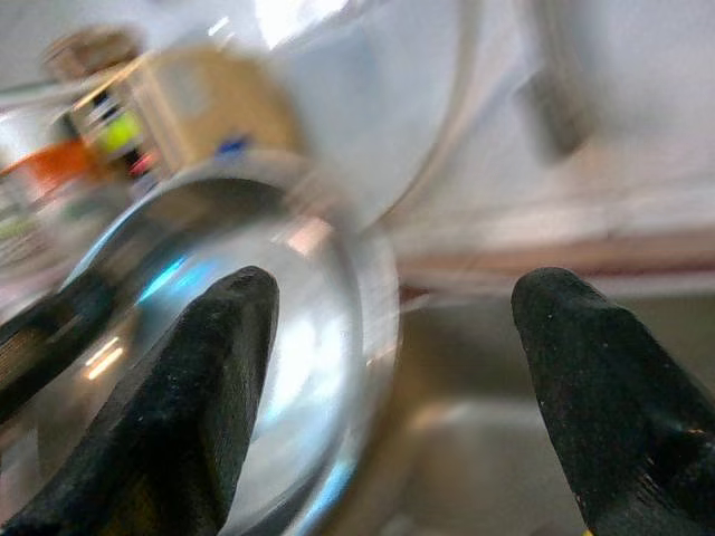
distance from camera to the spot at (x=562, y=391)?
About 0.079 m
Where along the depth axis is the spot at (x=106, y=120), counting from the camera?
About 0.438 m
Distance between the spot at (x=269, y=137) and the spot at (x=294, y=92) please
About 0.092 m
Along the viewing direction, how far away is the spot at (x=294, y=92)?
About 0.529 m
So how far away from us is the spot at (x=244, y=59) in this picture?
About 0.455 m
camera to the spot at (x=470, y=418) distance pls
About 0.461 m
